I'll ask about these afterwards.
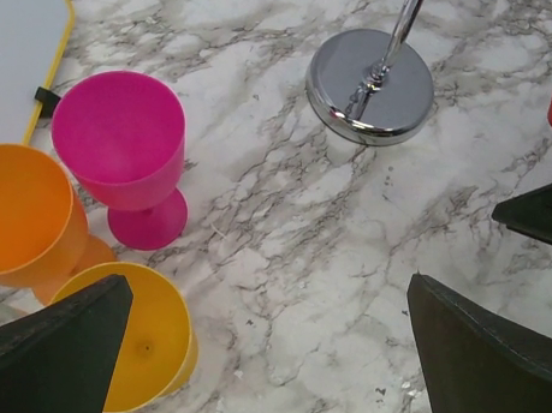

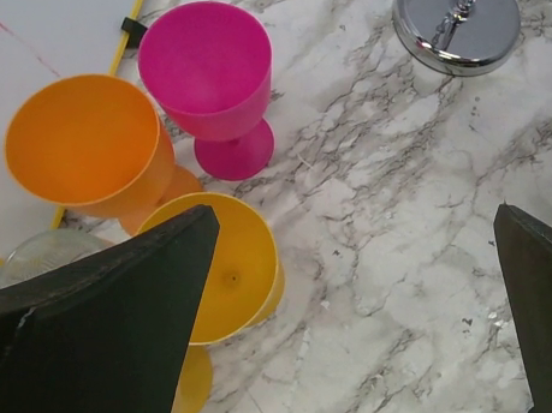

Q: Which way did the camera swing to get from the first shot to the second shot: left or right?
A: Left.
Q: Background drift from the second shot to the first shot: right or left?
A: Left.
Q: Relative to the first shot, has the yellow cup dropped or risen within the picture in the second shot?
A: Risen.
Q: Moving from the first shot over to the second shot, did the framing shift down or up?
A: Down.
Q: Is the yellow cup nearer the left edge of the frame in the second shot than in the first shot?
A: No.
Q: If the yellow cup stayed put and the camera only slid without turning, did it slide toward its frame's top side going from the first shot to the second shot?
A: No.
